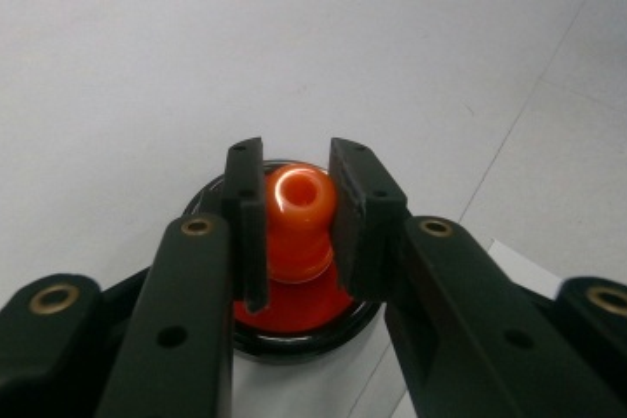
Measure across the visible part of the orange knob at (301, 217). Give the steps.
Actual size ~ 3.2 cm
Endpoints: (301, 164), (301, 281)
Size in the image = 281 - 164 = 117 px
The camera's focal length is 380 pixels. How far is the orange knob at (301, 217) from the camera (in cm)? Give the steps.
Depth = focal length * actual size / size in the image = 380 * 3.2 / 117 = 10.4 cm
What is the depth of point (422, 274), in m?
0.064
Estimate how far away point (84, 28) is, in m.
0.197
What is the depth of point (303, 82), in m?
0.178
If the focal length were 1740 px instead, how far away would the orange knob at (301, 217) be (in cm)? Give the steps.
Depth = focal length * actual size / size in the image = 1740 * 3.2 / 117 = 47.6 cm
